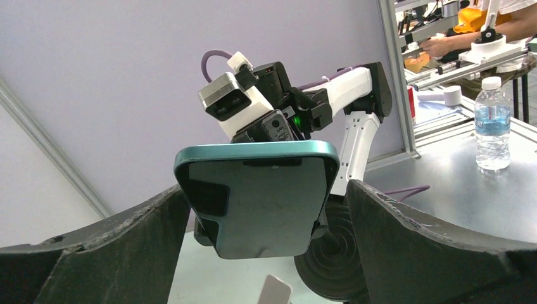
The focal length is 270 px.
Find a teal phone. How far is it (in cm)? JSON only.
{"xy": [256, 185], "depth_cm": 12.0}
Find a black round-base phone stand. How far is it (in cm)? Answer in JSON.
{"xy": [328, 265], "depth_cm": 30.7}
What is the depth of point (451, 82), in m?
1.13
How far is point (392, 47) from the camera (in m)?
0.68
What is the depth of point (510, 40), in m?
1.10
